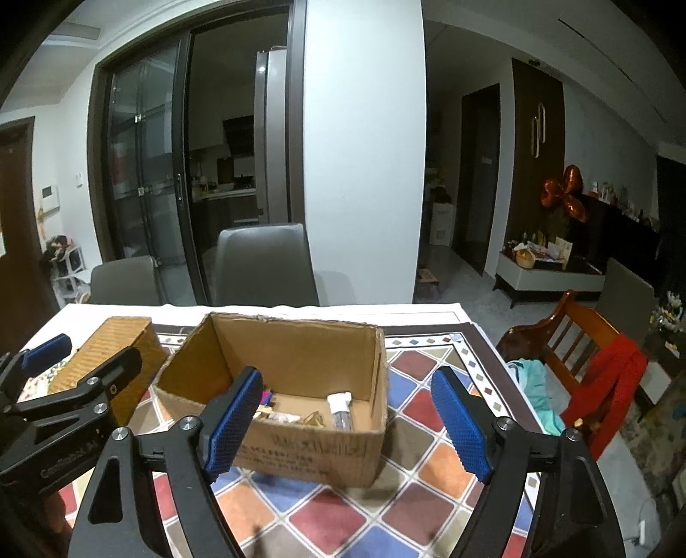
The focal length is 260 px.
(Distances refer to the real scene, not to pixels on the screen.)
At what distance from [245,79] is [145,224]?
8.330ft

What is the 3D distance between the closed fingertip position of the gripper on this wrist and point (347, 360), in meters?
0.21

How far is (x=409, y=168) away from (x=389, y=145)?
0.15 m

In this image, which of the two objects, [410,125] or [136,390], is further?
[410,125]

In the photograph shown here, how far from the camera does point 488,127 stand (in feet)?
6.93

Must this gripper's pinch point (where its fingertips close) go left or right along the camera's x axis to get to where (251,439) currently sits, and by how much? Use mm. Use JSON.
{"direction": "left", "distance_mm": 91}

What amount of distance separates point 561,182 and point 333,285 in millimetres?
2395

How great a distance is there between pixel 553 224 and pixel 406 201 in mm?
1854

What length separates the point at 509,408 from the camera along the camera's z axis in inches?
13.76

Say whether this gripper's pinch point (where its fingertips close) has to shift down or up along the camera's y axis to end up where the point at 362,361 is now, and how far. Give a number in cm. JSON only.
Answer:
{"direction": "down", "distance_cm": 4.8}

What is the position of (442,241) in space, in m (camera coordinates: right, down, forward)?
(1.294, -0.735, 3.377)

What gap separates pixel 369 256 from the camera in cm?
139.7

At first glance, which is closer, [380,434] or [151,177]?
[380,434]

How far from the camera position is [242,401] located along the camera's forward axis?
0.09 m

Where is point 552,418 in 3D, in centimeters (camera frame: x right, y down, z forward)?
(53.6, 31.9, 48.0)

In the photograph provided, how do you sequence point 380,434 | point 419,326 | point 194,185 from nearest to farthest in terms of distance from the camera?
1. point 380,434
2. point 419,326
3. point 194,185

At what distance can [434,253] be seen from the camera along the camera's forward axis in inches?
126.54

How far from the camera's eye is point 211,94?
7.890ft

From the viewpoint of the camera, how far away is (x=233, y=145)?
113.69 inches

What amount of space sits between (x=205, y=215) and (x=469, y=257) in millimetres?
3458

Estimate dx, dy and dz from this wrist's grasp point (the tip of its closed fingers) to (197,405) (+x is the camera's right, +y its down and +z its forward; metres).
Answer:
(-0.137, 0.063, 0.068)

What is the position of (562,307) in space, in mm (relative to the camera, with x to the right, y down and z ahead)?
(626, 34, 582)

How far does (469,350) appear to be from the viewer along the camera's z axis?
1.617ft

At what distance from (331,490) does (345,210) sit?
1.21 metres

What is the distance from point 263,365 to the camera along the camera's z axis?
36.2cm

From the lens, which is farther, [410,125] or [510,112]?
[510,112]

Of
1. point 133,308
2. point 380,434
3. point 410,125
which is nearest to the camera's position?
point 380,434
